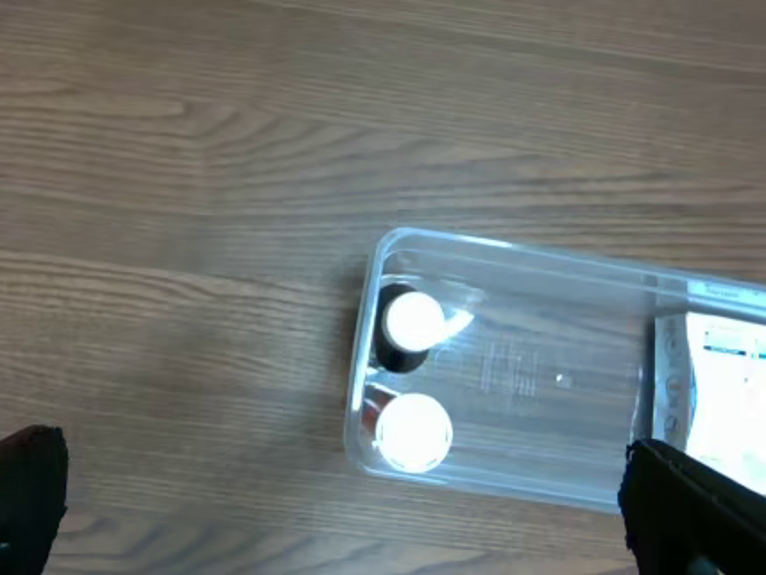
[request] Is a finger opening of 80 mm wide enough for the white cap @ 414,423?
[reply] yes
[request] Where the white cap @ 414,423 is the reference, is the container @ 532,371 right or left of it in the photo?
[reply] right
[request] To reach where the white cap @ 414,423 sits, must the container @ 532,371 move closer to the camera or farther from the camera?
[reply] closer
